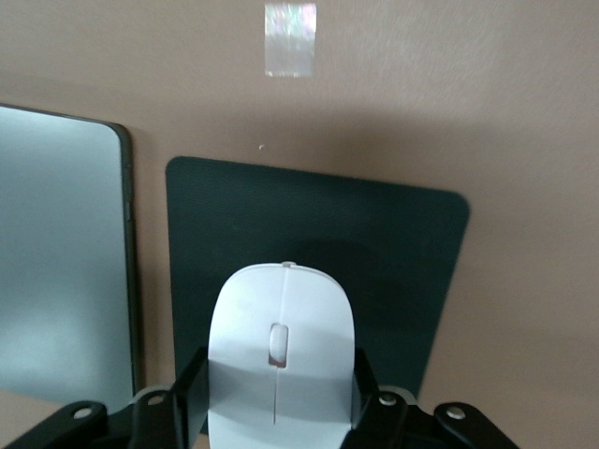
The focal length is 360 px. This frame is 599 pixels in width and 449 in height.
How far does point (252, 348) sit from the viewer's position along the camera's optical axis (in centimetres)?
13.6

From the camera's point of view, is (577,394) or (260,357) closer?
(260,357)

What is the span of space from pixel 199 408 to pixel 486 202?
15.9 centimetres

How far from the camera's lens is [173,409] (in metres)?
0.111

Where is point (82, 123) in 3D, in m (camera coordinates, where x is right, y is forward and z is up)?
(-0.117, 0.191, 0.056)

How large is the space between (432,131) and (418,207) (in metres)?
0.037

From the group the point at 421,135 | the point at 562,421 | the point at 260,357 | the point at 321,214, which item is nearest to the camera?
the point at 260,357

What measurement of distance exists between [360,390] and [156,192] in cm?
15.2

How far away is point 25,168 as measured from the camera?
0.672 ft

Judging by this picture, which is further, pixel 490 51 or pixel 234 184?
pixel 234 184

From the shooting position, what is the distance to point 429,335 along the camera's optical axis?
0.680 ft

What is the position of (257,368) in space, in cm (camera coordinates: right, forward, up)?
(-1.7, 13.6, -5.3)

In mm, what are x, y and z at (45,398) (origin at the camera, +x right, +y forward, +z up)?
(-194, 272, -129)

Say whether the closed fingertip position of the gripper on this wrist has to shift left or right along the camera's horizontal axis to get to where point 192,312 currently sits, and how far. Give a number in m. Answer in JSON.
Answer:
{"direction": "left", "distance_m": 0.059}

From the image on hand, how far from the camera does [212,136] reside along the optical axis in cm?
18.8

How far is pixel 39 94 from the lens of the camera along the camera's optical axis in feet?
0.644

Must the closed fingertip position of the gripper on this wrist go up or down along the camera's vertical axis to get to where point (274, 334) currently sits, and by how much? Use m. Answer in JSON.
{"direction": "up", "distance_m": 0.023}

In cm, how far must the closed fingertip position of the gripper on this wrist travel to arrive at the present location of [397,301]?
7.7

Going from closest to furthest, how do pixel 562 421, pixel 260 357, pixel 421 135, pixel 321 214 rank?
pixel 260 357 < pixel 421 135 < pixel 321 214 < pixel 562 421

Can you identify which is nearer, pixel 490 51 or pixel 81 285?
pixel 490 51

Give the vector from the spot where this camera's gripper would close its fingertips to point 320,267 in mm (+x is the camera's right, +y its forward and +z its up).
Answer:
(20, 39, 41)

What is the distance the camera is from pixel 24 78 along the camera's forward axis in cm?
19.5

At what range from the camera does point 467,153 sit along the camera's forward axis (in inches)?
6.75

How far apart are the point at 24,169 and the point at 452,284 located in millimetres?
248

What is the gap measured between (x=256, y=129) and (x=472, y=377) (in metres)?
0.189

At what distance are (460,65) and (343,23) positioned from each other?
0.179 feet

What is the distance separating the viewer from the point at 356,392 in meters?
0.128
